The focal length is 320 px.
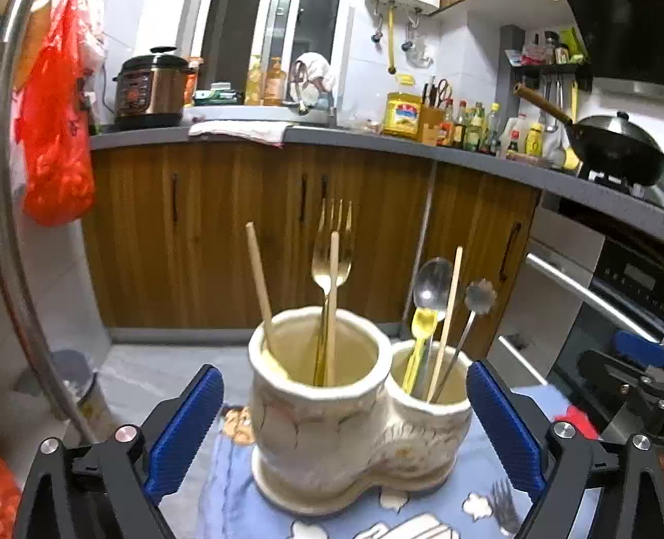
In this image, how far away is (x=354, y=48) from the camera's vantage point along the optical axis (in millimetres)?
1273

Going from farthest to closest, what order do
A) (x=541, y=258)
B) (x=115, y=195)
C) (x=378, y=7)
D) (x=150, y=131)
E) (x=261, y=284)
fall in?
(x=378, y=7)
(x=115, y=195)
(x=150, y=131)
(x=541, y=258)
(x=261, y=284)

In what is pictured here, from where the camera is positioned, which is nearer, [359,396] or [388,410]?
[359,396]

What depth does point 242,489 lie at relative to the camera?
0.213 meters

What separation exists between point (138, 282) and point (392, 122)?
3.997ft

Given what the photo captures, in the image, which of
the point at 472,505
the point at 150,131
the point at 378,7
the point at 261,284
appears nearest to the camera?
the point at 261,284

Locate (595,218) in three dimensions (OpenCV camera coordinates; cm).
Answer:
(53.2, -10.9, 47.1)

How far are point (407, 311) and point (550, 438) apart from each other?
3.965 feet

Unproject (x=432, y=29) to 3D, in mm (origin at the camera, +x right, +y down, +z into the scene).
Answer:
(504, -1266, 1241)

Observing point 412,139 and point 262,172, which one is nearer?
point 262,172

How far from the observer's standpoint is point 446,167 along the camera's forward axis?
3.098 feet

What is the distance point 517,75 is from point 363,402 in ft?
5.283

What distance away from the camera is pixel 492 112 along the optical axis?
1.080 metres

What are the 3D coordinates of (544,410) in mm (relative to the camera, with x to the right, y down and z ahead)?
(276, 183, 314)

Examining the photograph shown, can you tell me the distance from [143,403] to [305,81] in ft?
4.303

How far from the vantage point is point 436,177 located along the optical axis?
1.006 meters

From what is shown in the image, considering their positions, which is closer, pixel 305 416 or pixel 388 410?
pixel 305 416

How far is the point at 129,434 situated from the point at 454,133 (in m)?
1.396

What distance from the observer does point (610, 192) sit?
37.2 centimetres

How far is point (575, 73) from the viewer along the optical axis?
76.9 cm

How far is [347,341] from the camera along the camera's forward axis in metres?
0.214

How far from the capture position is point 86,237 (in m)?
0.842

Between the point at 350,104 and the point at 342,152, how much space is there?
58.1 cm
